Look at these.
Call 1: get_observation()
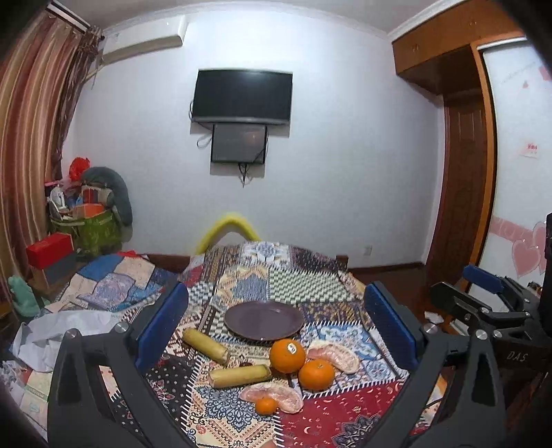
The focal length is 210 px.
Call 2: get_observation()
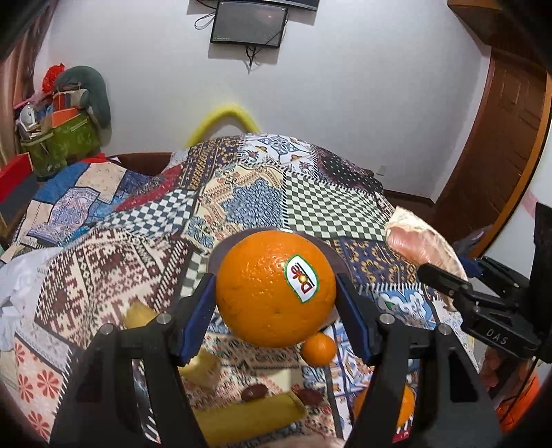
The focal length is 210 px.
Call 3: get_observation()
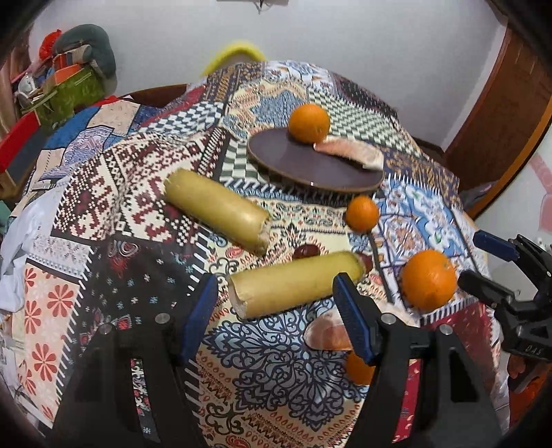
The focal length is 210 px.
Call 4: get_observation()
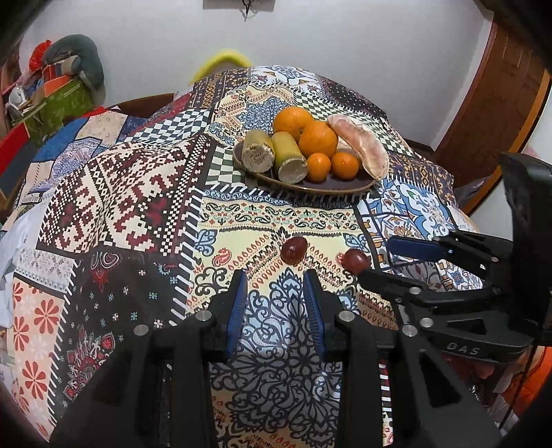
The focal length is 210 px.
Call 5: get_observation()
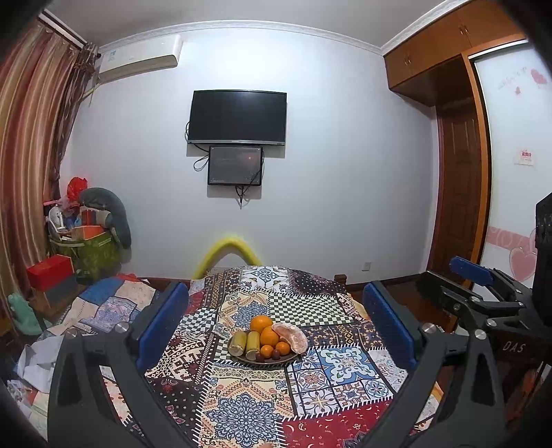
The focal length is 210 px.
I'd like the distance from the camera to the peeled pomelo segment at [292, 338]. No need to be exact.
0.5 m
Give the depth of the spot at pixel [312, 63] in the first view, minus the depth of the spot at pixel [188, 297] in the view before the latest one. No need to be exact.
1.2 m
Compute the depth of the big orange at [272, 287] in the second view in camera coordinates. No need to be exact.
0.1 m
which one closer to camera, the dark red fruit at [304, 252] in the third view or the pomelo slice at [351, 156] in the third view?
The dark red fruit
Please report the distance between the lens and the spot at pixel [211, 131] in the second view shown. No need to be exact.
1.2 m
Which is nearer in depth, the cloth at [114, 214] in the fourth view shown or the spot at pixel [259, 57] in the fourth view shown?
The cloth at [114, 214] in the fourth view shown
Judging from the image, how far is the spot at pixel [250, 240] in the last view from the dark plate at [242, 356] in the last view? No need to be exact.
1.3 m
